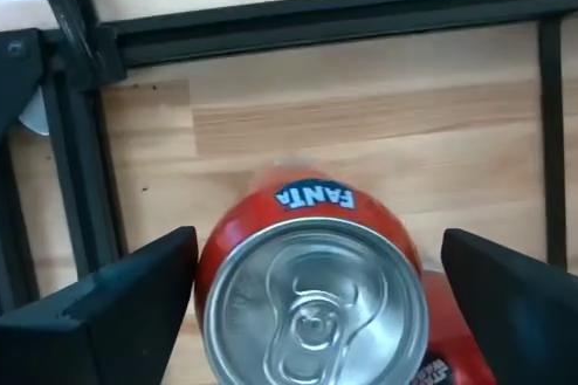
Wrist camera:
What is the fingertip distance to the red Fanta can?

0.9 inches.

